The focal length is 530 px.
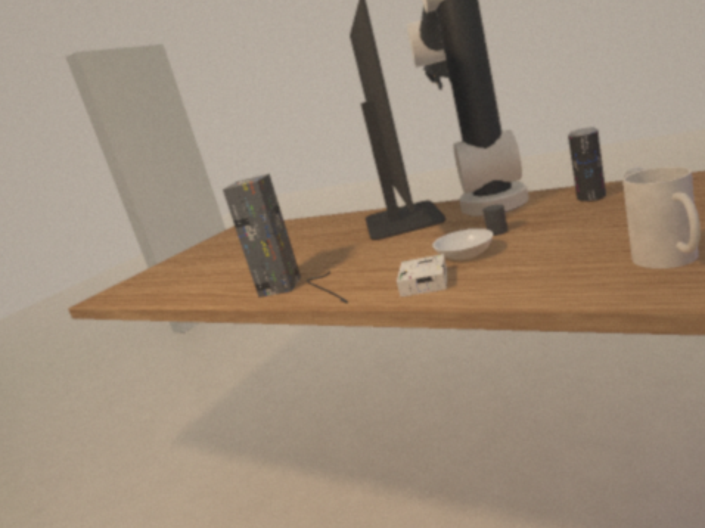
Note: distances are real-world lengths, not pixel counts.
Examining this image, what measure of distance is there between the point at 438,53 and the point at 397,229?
48.8cm

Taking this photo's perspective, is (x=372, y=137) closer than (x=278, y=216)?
No

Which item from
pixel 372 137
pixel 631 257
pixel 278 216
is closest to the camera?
pixel 631 257

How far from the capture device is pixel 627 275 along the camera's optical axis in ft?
2.267

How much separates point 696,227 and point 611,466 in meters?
0.938

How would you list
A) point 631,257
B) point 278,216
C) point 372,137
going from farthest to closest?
point 372,137, point 278,216, point 631,257

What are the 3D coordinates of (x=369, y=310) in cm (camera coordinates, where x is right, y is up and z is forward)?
(2.6, -6.9, 80.3)

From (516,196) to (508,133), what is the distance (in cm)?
13.1

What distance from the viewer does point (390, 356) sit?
2.164m

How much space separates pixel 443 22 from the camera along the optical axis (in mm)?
1023

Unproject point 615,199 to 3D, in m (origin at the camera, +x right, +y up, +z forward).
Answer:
(0.489, 0.120, 0.985)

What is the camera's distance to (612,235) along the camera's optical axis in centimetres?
82.9

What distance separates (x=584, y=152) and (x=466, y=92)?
253 mm

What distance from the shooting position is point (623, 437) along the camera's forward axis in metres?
1.426

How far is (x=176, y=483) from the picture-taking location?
1749 mm

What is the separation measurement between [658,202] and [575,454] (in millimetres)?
974

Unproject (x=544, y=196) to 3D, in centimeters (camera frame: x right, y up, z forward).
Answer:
(40.7, 14.3, 112.2)

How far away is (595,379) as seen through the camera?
5.518 ft

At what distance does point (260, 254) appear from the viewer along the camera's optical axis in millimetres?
954

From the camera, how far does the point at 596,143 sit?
972mm

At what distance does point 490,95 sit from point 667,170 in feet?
1.431

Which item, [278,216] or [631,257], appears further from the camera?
[278,216]
